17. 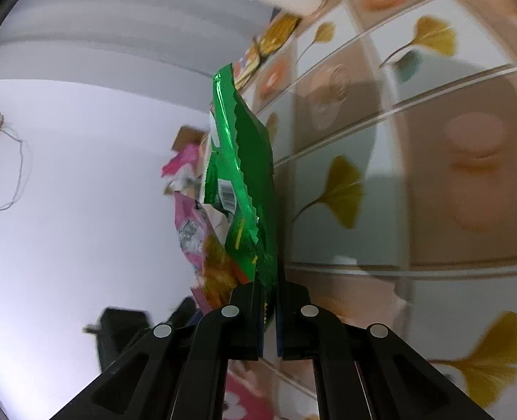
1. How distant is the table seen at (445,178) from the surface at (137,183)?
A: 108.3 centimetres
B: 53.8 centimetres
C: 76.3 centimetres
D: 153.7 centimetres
D
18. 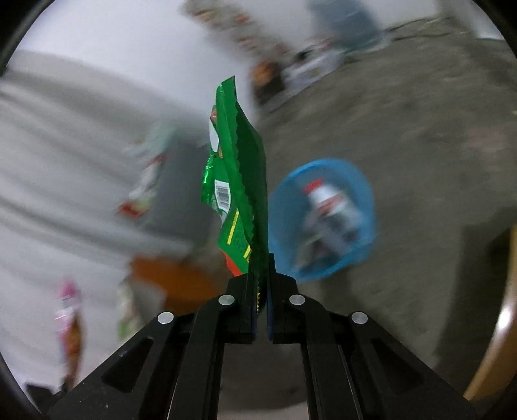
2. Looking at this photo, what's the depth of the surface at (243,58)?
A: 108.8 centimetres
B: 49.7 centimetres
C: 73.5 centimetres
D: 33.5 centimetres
A
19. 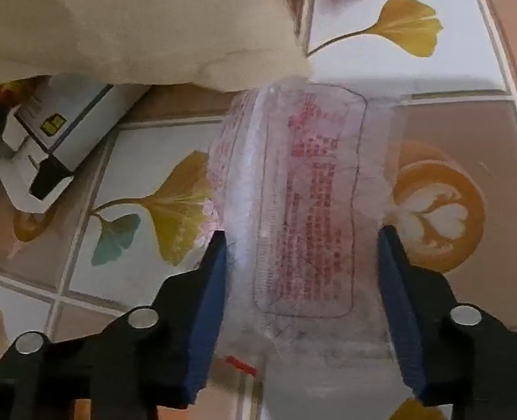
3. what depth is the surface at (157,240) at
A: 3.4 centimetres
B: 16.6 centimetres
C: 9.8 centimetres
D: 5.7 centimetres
B
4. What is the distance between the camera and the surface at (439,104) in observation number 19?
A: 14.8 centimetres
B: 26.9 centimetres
A
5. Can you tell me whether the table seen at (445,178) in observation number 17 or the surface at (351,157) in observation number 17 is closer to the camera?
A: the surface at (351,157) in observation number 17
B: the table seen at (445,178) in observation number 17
B
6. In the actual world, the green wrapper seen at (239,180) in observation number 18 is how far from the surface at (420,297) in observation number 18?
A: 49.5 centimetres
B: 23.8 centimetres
A
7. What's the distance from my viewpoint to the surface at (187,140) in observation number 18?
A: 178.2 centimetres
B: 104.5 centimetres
B
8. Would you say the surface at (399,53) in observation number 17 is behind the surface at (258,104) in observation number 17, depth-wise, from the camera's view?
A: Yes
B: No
B
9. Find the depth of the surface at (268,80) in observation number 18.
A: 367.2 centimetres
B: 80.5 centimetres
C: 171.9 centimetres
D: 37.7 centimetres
B
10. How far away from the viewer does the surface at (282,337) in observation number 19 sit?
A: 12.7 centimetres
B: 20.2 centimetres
A
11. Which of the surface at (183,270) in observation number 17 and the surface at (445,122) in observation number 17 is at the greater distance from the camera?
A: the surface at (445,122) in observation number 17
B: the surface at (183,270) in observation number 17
B
